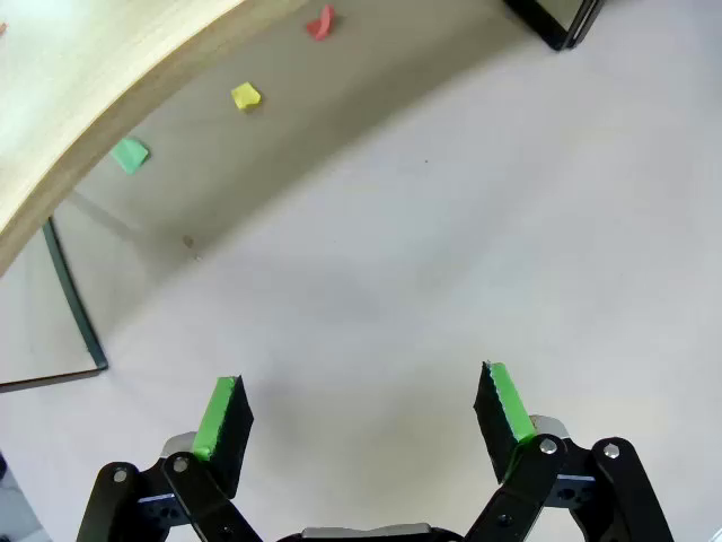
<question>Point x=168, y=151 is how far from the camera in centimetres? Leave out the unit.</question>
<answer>25.9</answer>
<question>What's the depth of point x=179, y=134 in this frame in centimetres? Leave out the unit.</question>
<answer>25.9</answer>
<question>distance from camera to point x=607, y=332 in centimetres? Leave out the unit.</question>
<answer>22.0</answer>
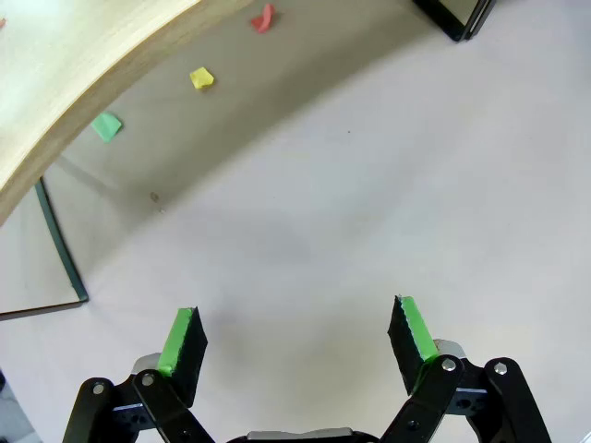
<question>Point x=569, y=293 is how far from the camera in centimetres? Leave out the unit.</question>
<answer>21.0</answer>
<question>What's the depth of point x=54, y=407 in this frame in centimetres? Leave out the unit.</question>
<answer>25.5</answer>
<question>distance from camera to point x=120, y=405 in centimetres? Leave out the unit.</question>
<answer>8.4</answer>
